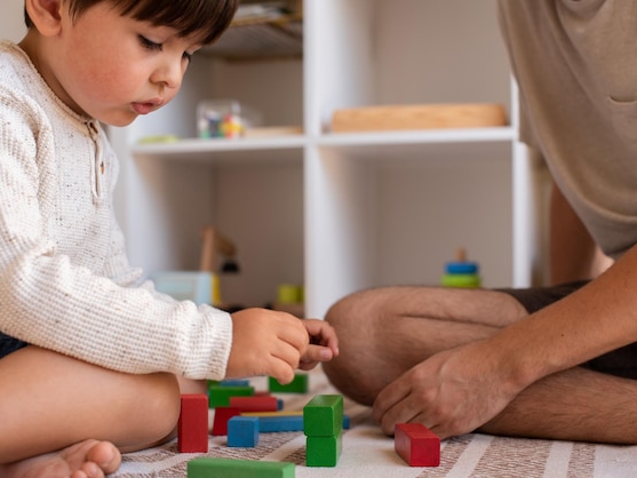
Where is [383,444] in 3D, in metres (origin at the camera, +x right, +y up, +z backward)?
(0.07, -0.23, -1.01)

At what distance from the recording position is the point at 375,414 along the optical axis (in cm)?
108

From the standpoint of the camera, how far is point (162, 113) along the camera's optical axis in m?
2.03

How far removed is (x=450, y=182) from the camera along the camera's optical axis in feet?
7.10

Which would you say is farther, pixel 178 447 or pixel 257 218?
pixel 257 218

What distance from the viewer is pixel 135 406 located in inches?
33.5

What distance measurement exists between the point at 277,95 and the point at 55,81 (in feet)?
4.36

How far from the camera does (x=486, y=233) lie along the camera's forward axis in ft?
7.03

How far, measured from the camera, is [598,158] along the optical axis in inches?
47.2

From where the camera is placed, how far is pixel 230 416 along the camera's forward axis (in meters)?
1.09

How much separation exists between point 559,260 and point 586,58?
46cm

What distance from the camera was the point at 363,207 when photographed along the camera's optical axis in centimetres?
212

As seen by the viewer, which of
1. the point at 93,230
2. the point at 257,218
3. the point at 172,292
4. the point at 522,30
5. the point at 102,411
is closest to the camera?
the point at 102,411

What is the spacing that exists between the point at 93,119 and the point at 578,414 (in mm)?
642

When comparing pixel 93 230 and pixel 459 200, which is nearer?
pixel 93 230

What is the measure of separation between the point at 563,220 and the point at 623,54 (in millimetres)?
449

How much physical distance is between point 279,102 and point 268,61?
0.11 meters

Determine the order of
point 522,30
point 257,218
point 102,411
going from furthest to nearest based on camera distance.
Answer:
point 257,218, point 522,30, point 102,411

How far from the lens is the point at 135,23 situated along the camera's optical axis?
0.91 metres

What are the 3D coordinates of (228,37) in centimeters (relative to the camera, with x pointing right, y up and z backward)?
(-21, 46, -206)

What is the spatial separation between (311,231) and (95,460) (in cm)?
103

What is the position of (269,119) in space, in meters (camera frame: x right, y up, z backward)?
(-0.12, 0.30, -2.28)

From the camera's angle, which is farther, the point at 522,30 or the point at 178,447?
the point at 522,30
